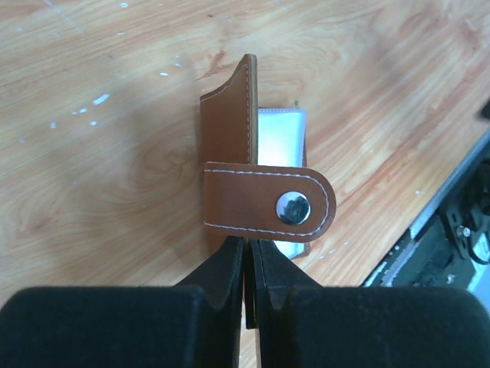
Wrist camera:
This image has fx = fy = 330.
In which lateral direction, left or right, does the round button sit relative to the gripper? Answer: right
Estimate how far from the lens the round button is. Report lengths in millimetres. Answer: 96 mm
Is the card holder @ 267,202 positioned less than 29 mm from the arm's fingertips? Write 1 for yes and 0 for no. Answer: 0
